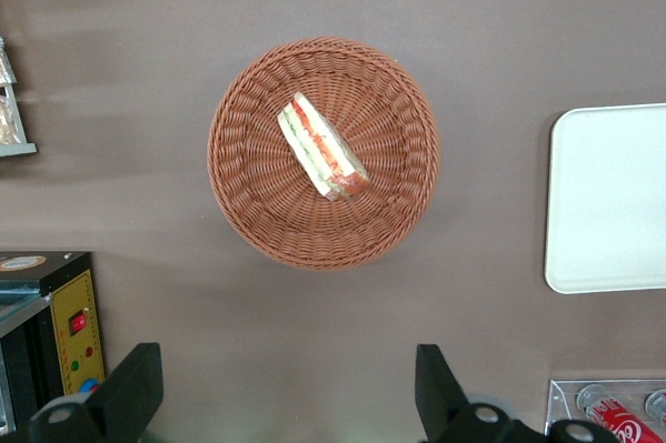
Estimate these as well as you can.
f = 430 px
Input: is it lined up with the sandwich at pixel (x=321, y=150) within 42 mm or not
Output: No.
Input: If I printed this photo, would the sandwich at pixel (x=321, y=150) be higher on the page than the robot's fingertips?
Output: Yes.
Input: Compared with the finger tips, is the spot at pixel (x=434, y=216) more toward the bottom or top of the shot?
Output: Top.
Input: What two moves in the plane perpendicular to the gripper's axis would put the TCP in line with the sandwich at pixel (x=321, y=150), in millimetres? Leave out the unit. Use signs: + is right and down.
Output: [11, -67]
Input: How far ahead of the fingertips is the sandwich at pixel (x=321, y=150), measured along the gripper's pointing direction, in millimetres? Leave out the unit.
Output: 345
